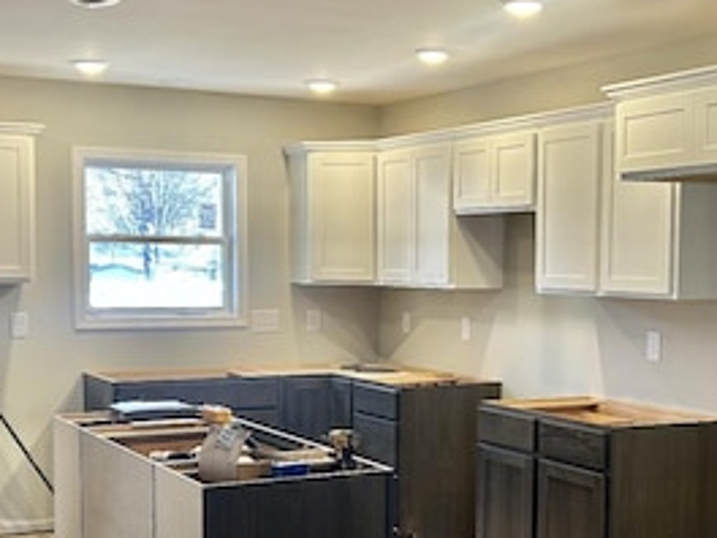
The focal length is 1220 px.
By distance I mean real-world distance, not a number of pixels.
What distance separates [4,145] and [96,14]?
161 cm

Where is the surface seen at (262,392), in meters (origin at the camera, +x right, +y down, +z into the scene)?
(-0.53, 0.68, 6.73)

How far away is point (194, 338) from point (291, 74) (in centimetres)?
171

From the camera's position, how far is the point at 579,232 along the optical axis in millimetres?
5419

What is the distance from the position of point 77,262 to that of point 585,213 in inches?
120

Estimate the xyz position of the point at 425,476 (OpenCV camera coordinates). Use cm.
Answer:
(34, 107, 622)

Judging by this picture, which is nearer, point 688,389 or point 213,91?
point 688,389

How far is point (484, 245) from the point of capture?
6477 mm

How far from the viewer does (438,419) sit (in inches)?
245

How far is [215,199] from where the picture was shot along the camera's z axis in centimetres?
742

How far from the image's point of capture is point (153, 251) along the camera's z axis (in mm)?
7249

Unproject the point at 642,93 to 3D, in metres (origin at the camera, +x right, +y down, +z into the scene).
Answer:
(1.07, -0.66, 4.59)

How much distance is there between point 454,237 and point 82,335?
2.20 metres

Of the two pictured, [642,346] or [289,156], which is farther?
[289,156]

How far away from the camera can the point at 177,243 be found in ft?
23.9

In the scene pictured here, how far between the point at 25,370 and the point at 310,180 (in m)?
1.93

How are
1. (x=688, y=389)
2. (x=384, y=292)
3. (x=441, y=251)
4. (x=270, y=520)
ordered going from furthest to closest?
(x=384, y=292) > (x=441, y=251) > (x=688, y=389) > (x=270, y=520)

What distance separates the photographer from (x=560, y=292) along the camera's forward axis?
5.57 metres

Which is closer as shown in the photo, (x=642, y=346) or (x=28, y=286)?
(x=642, y=346)

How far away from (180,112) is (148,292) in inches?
41.7

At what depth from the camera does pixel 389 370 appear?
703 cm

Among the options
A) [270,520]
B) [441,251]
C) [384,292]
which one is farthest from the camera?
[384,292]

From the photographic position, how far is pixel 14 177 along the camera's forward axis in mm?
6435
